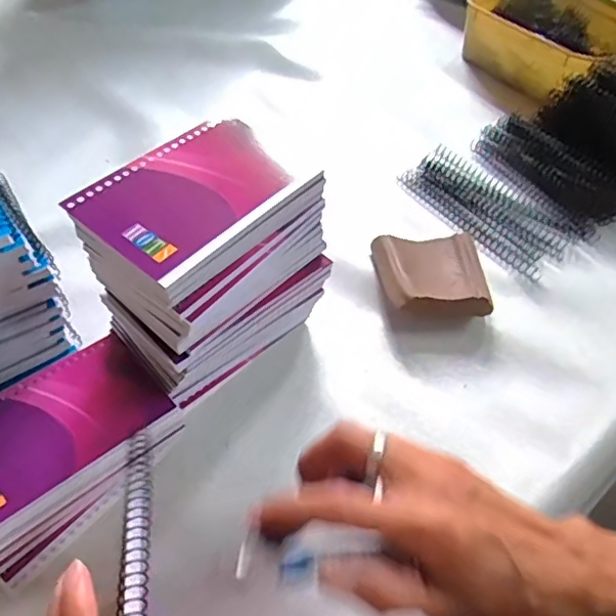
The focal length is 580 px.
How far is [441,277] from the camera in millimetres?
474

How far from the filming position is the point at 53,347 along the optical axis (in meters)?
0.416

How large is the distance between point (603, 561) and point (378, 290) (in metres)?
0.264

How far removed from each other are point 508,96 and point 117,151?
17.88 inches

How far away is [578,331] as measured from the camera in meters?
0.472

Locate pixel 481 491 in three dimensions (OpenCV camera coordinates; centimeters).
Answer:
(7.8, 8.3, 26.2)

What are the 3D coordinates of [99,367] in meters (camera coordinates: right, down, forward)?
(-0.140, 0.040, 0.390)

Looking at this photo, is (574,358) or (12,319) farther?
(574,358)

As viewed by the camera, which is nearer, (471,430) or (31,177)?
(471,430)

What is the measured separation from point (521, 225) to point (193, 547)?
0.401 metres

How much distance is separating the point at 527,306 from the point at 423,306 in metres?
0.105

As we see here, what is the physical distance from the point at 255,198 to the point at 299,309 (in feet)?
0.394

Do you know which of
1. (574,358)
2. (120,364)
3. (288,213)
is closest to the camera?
(288,213)

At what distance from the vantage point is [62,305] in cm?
40.0

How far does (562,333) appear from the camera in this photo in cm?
46.9

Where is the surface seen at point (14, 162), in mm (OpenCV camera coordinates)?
(-279, -139, 554)

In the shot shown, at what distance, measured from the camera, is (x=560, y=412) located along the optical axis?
1.386ft

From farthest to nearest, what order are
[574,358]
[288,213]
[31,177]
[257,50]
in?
[257,50]
[31,177]
[574,358]
[288,213]

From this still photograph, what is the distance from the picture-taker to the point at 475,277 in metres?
0.476

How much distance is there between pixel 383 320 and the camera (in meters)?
0.463

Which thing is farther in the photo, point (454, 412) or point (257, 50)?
point (257, 50)

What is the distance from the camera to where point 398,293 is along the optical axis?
17.54 inches

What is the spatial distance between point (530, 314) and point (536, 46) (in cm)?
35.8
